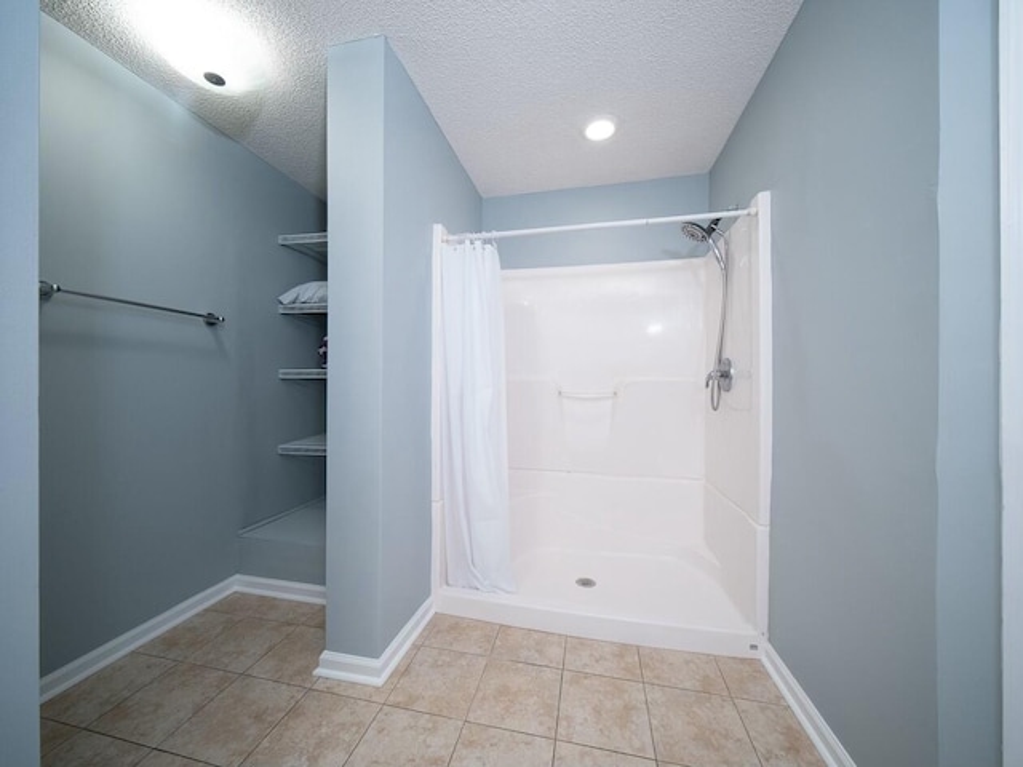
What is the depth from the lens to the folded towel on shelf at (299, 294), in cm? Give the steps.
Edges: (277, 298), (327, 296)
True size across the line of sight: about 27.4 cm
Size in the image = sqrt((327 - 277)^2 + (298 - 296)^2) = 50 px
Focal length: about 350 px
Distance = focal length * true size / size in the image = 350 * 27.4 / 50 = 191.8 cm
